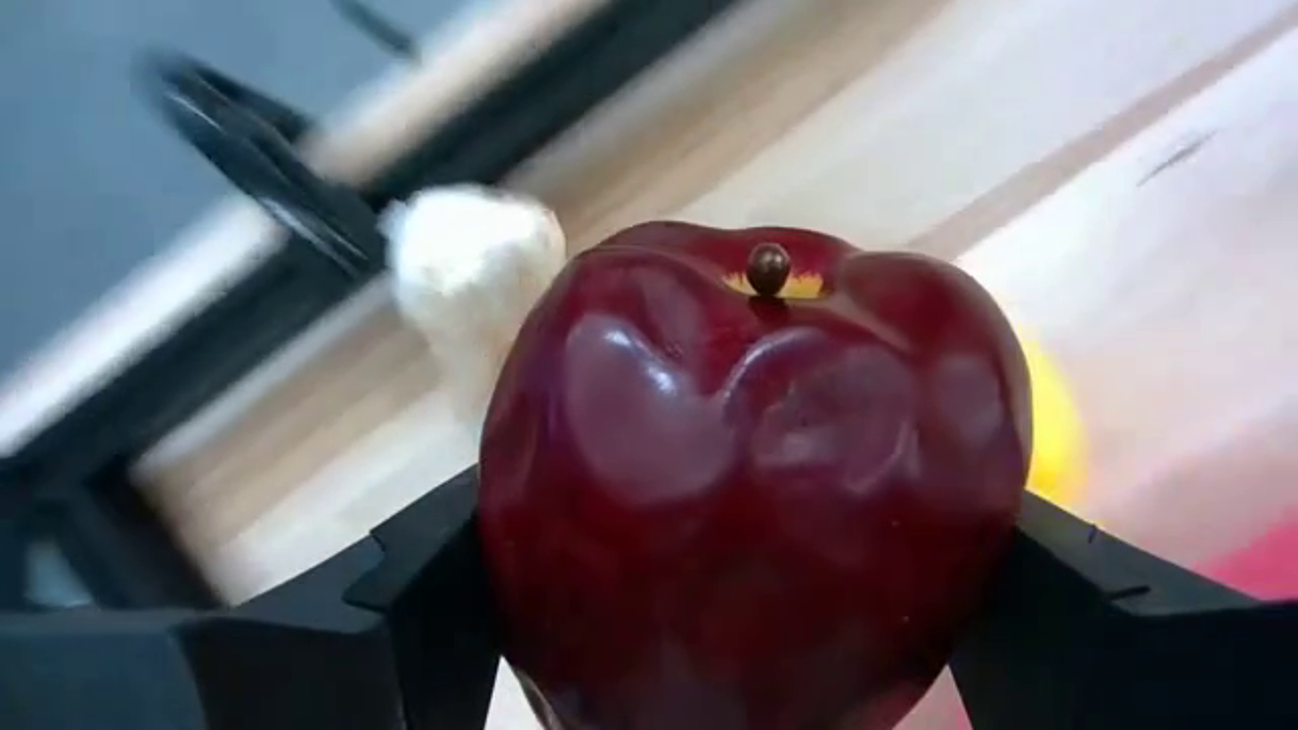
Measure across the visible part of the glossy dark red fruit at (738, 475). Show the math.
Physical size ≈ 6.0 cm
Edges: (479, 475), (1025, 475)
Size in the image = 1025 - 479 = 546 px
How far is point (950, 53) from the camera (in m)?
0.189
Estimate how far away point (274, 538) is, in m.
0.212
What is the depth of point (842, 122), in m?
0.192
